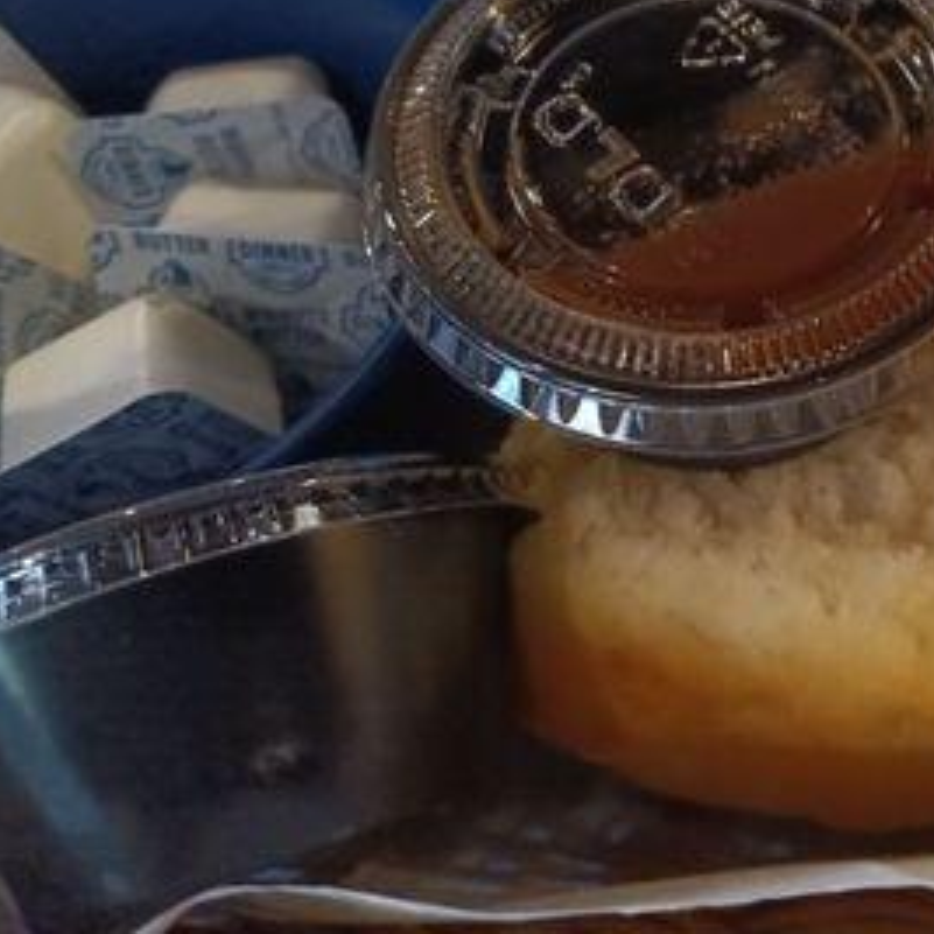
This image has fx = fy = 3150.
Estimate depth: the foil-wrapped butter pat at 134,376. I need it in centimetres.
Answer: The depth is 36.0 centimetres.
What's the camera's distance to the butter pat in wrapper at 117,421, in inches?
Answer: The depth is 14.1 inches.
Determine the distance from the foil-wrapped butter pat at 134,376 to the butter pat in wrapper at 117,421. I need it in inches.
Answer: ~0.2 inches
